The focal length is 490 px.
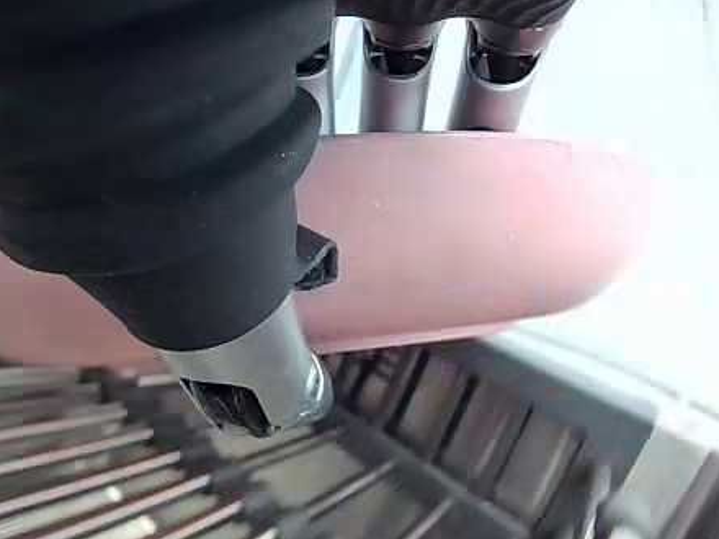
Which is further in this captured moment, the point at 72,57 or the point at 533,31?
the point at 533,31

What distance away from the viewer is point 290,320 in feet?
0.28

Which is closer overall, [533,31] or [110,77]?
[110,77]

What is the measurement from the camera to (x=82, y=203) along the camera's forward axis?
2.13 inches

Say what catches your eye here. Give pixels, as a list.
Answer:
- plate (468, 249)

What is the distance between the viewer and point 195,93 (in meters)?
0.05

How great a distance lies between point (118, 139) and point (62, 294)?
0.07m

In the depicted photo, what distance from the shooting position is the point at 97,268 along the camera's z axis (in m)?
0.06

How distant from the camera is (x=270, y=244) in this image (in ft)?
0.23

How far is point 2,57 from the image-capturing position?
0.145 feet

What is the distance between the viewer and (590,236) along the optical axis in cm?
12.8

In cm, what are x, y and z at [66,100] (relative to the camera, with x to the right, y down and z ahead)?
(-2.9, -1.7, 4.7)

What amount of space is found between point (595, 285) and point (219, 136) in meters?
0.11

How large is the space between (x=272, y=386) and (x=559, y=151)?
0.09m

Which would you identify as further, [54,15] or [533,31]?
[533,31]

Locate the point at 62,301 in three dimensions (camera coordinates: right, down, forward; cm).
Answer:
(-6.7, 0.7, 10.7)

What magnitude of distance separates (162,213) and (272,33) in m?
0.02

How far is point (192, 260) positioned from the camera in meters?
0.06
